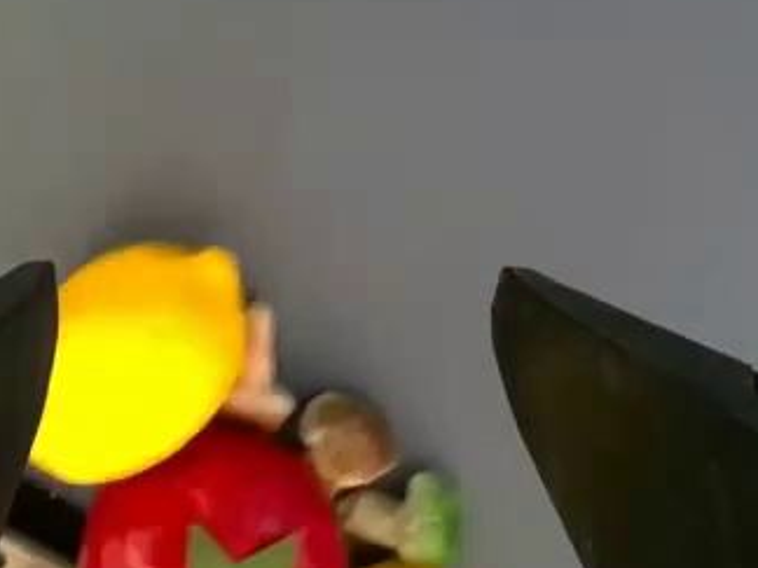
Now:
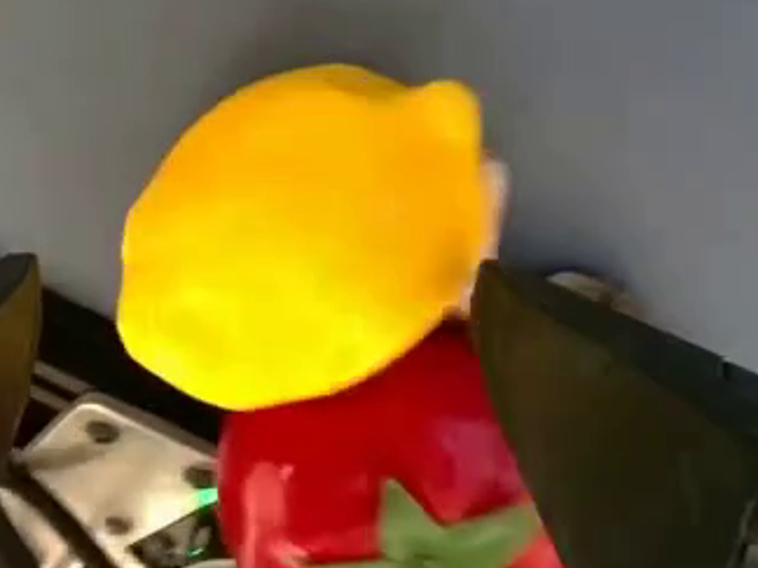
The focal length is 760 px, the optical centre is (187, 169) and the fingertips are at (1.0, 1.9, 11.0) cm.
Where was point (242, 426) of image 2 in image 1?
[100, 509]
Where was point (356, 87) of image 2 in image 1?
[162, 255]
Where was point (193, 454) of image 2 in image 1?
out of view
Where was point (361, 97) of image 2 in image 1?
[165, 261]
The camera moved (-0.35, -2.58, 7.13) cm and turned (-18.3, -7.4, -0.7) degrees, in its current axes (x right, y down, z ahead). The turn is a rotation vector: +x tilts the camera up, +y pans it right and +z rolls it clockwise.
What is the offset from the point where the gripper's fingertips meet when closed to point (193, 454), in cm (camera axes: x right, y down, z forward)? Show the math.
Same point in image 1: out of view, so can't triangulate
Depth by eye: about 20.1 cm
Right of the camera = (x - centre x) * depth / focal length = (193 - 187) * 20.1 / 760 = 0.2 cm
Down from the camera = (y - centre y) * depth / focal length = (454 - 169) * 20.1 / 760 = 7.5 cm
From the fingertips = (right, down, depth) - fingertips = (0.2, 7.5, 20.1) - (1.0, 1.9, 11.0) = (-0.8, 5.6, 9.1) cm
Between the fingers? no
